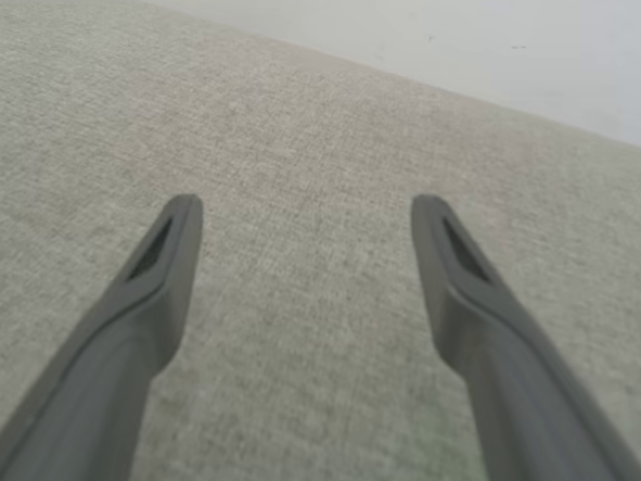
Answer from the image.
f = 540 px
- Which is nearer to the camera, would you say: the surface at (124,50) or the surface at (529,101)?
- The surface at (124,50).
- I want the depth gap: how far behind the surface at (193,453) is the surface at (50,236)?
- Approx. 29 millimetres.
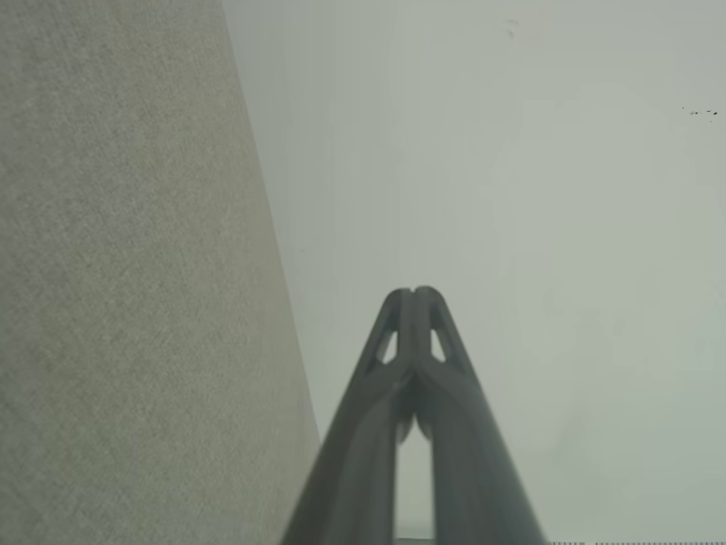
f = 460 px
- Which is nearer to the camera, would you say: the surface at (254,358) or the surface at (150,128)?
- The surface at (150,128).
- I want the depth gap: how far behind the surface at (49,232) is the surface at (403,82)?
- Approx. 379 millimetres.
